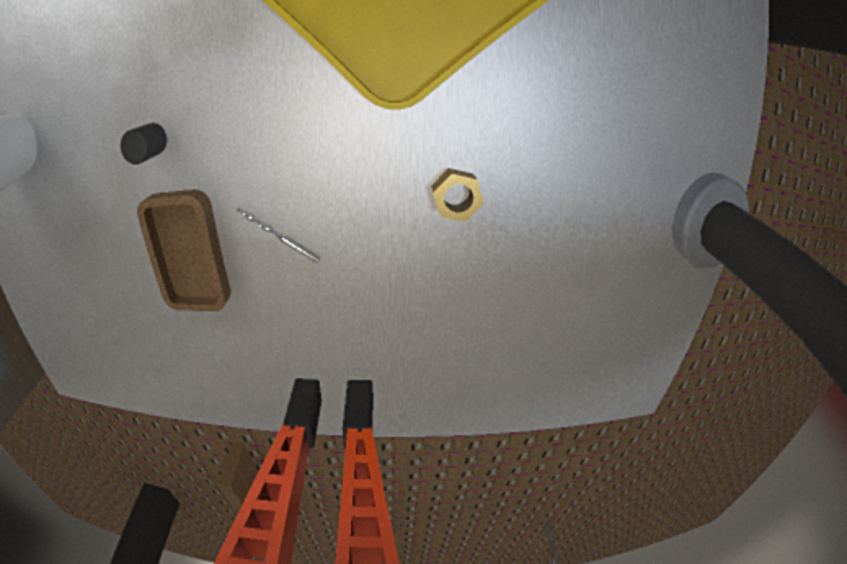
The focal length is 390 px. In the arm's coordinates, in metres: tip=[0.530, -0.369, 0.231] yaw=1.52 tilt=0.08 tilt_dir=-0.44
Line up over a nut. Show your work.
Nut: pixel (462, 207)
Spot straight below the gripper: (365, 218)
Gap right in the picture ~ 0.070 m
Gap up in the picture ~ 0.013 m
Picture right, in the arm's axes = (cos(yaw), sin(yaw)) = (cos(1.52), sin(1.52)) = (0.051, 0.999)
Picture up, in the arm's axes = (-sin(yaw), cos(yaw)) = (-0.999, 0.051)
Move = gap right * picture right + gap up * picture up = 0.070 * (0.051, 0.999) + 0.013 * (-0.999, 0.051) = (-0.009, 0.071) m
Goal = tip + move = (0.530, -0.369) + (-0.009, 0.071) = (0.521, -0.298) m
Length of the move = sqrt((-0.009)**2 + 0.071**2) = 0.072 m
Already lined up (within 0.02 m)? 0.072 >= 0.02, so no
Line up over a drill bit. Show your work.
Drill bit: pixel (281, 237)
Spot straight below the gripper: (365, 218)
Gap right in the picture ~ -0.065 m
Gap up in the picture ~ -0.013 m
Picture right, in the arm's axes = (cos(yaw), sin(yaw)) = (cos(1.52), sin(1.52)) = (0.051, 0.999)
Picture up, in the arm's axes = (-sin(yaw), cos(yaw)) = (-0.999, 0.051)
Move = gap right * picture right + gap up * picture up = -0.065 * (0.051, 0.999) + (-0.013) * (-0.999, 0.051) = (0.010, -0.066) m
Goal = tip + move = (0.530, -0.369) + (0.010, -0.066) = (0.540, -0.435) m
Length of the move = sqrt(0.010**2 + (-0.066)**2) = 0.067 m
Already lined up (within 0.02 m)? 0.067 >= 0.02, so no
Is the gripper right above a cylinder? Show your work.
Cylinder: pixel (142, 142)
Spot straight below the gripper: (365, 218)
Gap right in the picture ~ -0.156 m
Gap up in the picture ~ 0.075 m
Picture right, in the arm's axes = (cos(yaw), sin(yaw)) = (cos(1.52), sin(1.52)) = (0.051, 0.999)
Picture up, in the arm's axes = (-sin(yaw), cos(yaw)) = (-0.999, 0.051)
Move = gap right * picture right + gap up * picture up = -0.156 * (0.051, 0.999) + 0.075 * (-0.999, 0.051) = (-0.083, -0.152) m
Goal = tip + move = (0.530, -0.369) + (-0.083, -0.152) = (0.447, -0.521) m
Length of the move = sqrt((-0.083)**2 + (-0.152)**2) = 0.173 m
Lined up (within 0.02 m)? 0.173 >= 0.02, so no
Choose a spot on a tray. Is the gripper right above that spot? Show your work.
Tray: pixel (185, 250)
Spot straight below the gripper: (365, 218)
Gap right in the picture ~ -0.155 m
Gap up in the picture ~ -0.024 m
Picture right, in the arm's axes = (cos(yaw), sin(yaw)) = (cos(1.52), sin(1.52)) = (0.051, 0.999)
Picture up, in the arm's axes = (-sin(yaw), cos(yaw)) = (-0.999, 0.051)
Move = gap right * picture right + gap up * picture up = -0.155 * (0.051, 0.999) + (-0.024) * (-0.999, 0.051) = (0.016, -0.156) m
Goal = tip + move = (0.530, -0.369) + (0.016, -0.156) = (0.546, -0.525) m
Length of the move = sqrt(0.016**2 + (-0.156)**2) = 0.157 m
Lined up (within 0.02 m)? 0.157 >= 0.02, so no
